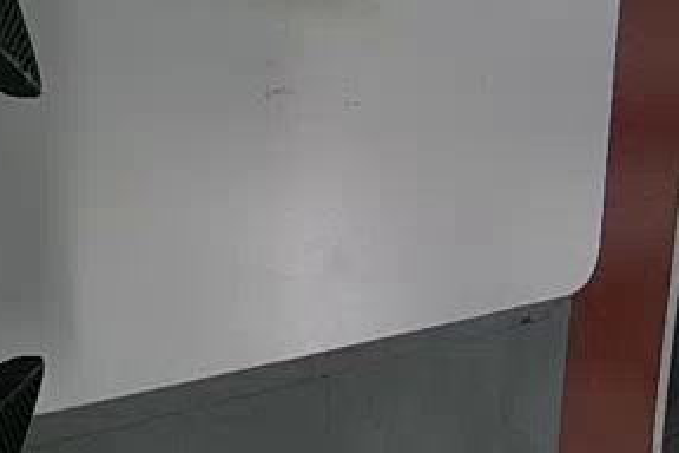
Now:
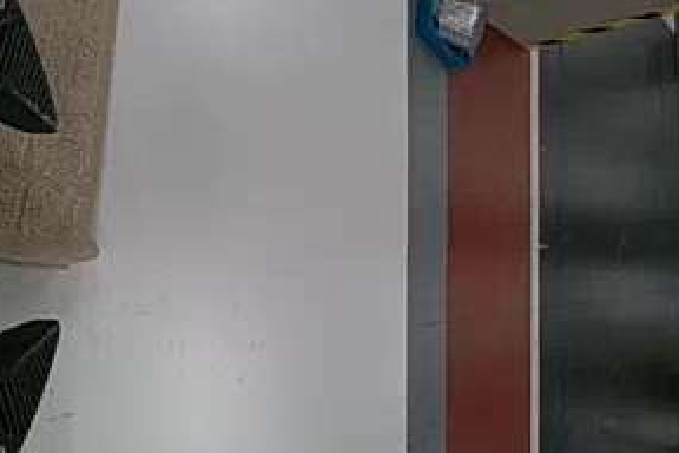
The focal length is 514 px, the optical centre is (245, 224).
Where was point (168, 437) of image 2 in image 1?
[424, 149]
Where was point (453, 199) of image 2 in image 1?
hidden
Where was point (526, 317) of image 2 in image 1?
[674, 207]
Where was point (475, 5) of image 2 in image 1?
out of view
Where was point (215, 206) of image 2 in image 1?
out of view
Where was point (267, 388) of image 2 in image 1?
[495, 129]
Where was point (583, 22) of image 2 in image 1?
out of view
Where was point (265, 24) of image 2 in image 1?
out of view
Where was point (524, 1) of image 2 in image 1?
out of view
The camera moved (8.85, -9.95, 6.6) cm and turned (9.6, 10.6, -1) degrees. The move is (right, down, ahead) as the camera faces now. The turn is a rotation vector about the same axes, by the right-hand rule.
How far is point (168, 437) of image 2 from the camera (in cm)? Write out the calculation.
Match in image 1: (424, 149)
Lens distortion: small
Corrected for the turn = (424, 149) rotated by (-9.6, -10.6, 1) degrees = (322, 239)
Disparity in y = 239 - 437 = -198 px
Pixels from centre = 239 - 224 = 15 px
Depth = (focal length * move down - pixels from centre * move ahead) / disparity = (514 * (-9.95) - 15 * 6.6) / (-198) = (-5114.3 - 99) / (-198) = -5213.3 / (-198) = 26.3 cm
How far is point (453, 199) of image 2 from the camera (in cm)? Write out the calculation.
Match in image 1: hidden, so can't triangulate
Depth ≈ 210.5 cm
